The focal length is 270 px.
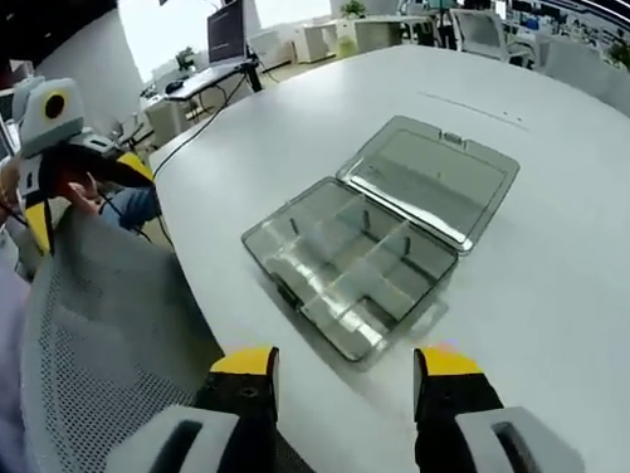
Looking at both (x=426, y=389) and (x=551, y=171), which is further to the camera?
(x=551, y=171)

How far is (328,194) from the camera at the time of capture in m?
0.275

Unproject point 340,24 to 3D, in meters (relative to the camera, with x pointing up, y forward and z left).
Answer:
(3.273, 3.125, -0.312)

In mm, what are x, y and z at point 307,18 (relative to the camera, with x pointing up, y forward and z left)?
(4169, 3815, 247)

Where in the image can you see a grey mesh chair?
(103, 354)

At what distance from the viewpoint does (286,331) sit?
22.7 centimetres

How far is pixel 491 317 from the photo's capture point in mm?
185

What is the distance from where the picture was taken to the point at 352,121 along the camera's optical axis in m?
0.466

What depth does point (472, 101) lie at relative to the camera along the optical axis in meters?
0.454

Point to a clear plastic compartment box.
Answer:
(342, 263)

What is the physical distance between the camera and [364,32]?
3046mm

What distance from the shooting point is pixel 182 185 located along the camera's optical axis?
17.99 inches

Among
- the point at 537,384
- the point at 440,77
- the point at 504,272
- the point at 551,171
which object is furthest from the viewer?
the point at 440,77

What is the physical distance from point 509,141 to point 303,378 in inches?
17.99

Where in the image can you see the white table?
[569, 278]

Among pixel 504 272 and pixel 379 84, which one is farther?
pixel 379 84

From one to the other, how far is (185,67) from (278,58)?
267.5 centimetres

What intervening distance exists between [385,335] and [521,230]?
0.207 meters

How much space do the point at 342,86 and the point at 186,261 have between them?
1.947ft

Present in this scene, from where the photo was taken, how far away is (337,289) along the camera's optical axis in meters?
0.191
